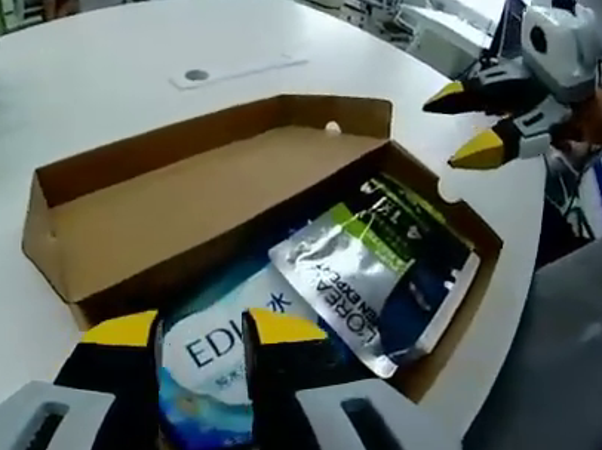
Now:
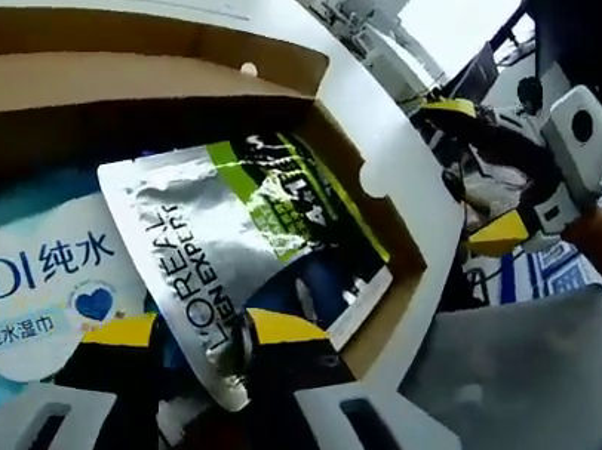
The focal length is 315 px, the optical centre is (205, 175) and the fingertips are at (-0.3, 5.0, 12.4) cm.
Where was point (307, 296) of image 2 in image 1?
[418, 293]
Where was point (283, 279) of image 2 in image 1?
[401, 285]
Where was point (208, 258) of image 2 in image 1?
[352, 287]
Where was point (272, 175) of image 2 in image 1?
[376, 215]
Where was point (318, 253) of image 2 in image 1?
[420, 260]
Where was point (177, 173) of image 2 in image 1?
[317, 239]
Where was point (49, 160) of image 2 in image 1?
[231, 256]
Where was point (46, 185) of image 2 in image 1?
[231, 272]
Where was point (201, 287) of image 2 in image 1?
[353, 306]
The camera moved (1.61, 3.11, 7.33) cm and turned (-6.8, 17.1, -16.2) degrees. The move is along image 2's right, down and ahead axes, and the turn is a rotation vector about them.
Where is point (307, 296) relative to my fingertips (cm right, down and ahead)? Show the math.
Same point in image 1: (418, 293)
Lens distortion: too large to triangulate
Estimated depth ≈ 14.3 cm
Right of the camera ≈ 5.1 cm
Down from the camera ≈ 6.1 cm
Offset = (right, down, depth) - fingertips = (5.1, 6.1, 14.3) - (-0.3, 5.0, 12.4) = (5.4, 1.1, 1.9) cm
Would the fingertips close on that exact spot? no
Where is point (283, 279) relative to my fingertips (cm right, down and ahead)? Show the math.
Same point in image 1: (401, 285)
Lens distortion: too large to triangulate
Estimated depth ≈ 14.2 cm
Right of the camera ≈ 3.8 cm
Down from the camera ≈ 5.0 cm
Offset = (right, down, depth) - fingertips = (3.8, 5.0, 14.2) - (-0.3, 5.0, 12.4) = (4.1, 0.0, 1.8) cm
Would the fingertips close on that exact spot? no
